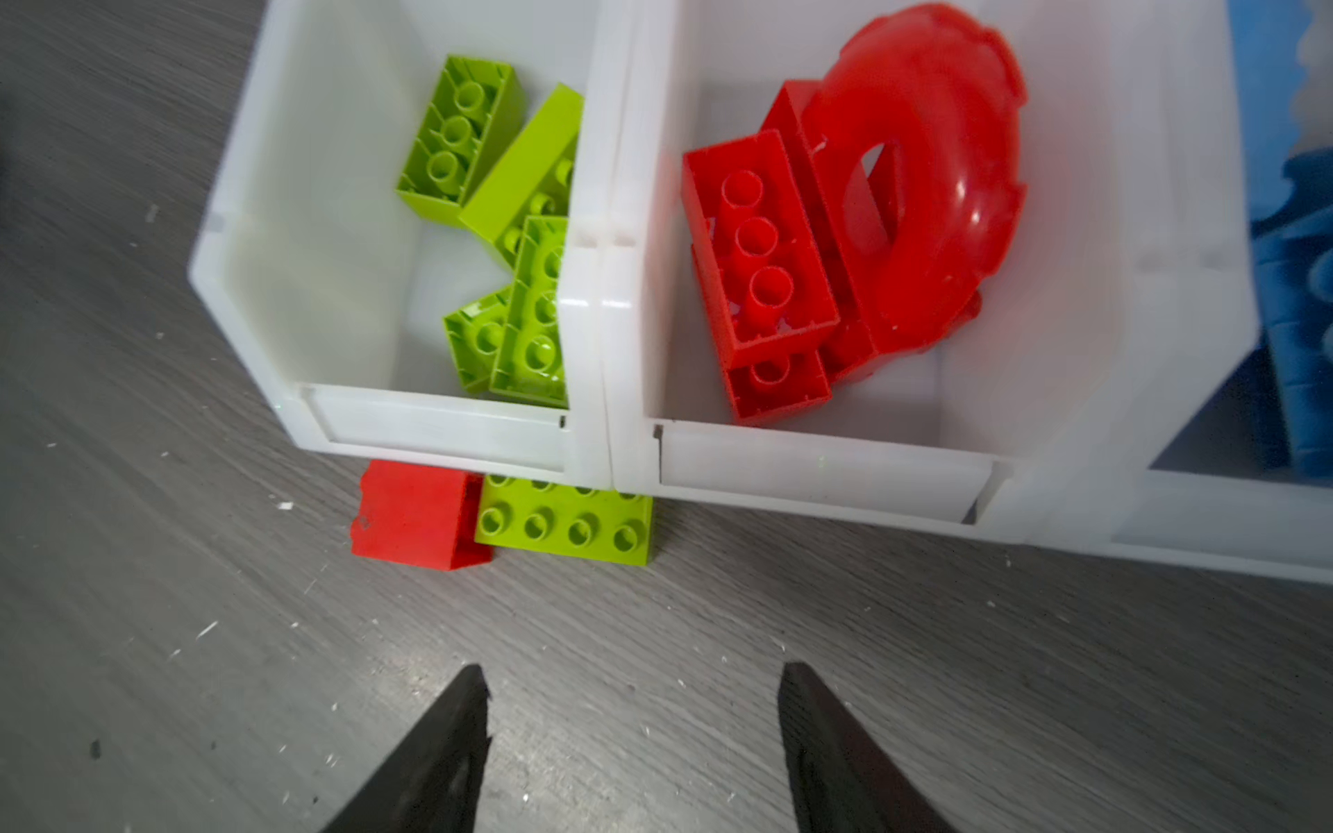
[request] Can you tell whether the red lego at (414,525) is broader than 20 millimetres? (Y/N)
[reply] Y.
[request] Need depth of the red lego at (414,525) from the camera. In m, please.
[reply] Approx. 0.160 metres.
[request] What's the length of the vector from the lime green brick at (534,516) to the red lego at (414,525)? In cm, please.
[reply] Approx. 4.1 centimetres.
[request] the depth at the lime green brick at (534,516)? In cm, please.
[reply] Approx. 16.2 centimetres.
